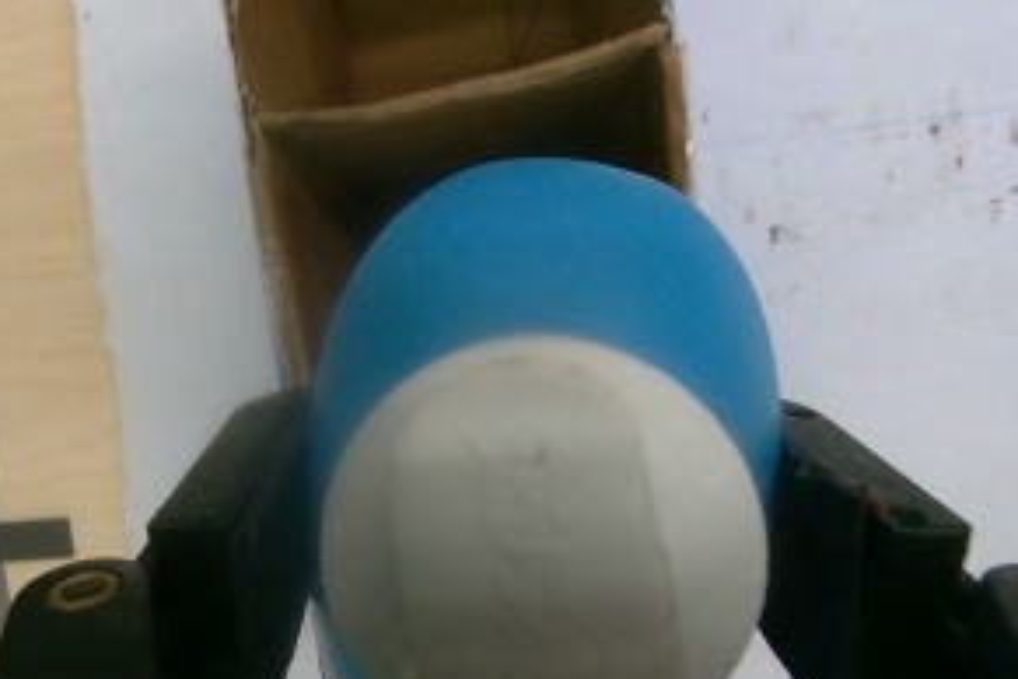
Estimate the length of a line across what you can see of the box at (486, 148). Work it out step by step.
True size: about 9.9 cm
Edges: (250, 180), (683, 123)
Apparent size = sqrt((683 - 250)^2 + (180 - 123)^2) = 437 px
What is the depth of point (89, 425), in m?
0.380
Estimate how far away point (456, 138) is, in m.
0.200
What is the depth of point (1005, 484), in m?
0.328
